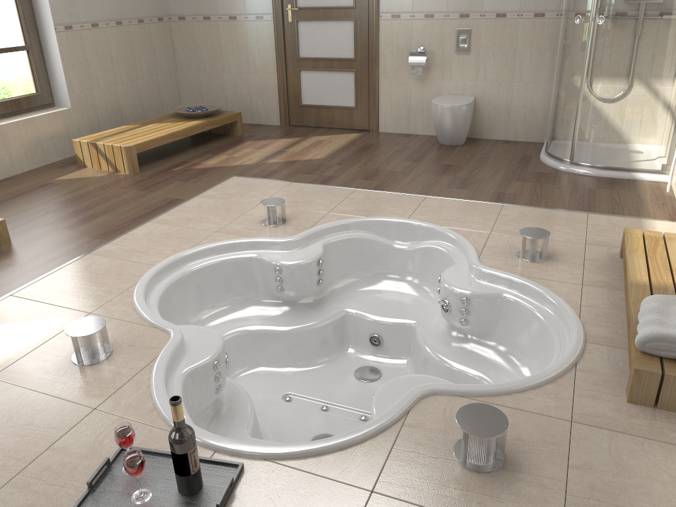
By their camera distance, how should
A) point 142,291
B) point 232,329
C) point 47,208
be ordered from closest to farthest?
point 142,291 < point 232,329 < point 47,208

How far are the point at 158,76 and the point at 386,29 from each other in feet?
7.90

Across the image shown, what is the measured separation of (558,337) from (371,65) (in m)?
3.71

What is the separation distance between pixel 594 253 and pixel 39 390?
2.61m

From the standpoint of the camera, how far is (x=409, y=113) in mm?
5471

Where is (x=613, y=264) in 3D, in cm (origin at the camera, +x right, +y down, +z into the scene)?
(136, 5, 290)

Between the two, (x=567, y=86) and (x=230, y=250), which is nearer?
(x=230, y=250)

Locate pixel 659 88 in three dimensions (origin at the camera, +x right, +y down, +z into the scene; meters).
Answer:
(2.12, -1.09, 3.86)

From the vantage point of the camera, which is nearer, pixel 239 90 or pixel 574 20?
pixel 574 20

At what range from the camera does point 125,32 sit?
5.51m

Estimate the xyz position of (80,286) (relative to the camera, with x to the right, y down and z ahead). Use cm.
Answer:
(-125, 16, 284)

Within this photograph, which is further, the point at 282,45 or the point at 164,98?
the point at 164,98

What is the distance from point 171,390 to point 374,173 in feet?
8.71

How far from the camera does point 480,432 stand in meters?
1.65

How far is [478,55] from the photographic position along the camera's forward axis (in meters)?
5.04

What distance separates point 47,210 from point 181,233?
1099 millimetres

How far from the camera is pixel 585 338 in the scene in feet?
7.55

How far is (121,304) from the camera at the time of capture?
266 centimetres

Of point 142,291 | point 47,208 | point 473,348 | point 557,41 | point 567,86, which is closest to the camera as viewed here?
point 142,291

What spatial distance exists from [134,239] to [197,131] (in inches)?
79.6

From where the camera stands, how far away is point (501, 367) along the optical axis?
279cm

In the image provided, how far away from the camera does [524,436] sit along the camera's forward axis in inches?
71.7

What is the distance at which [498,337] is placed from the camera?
2.85 meters
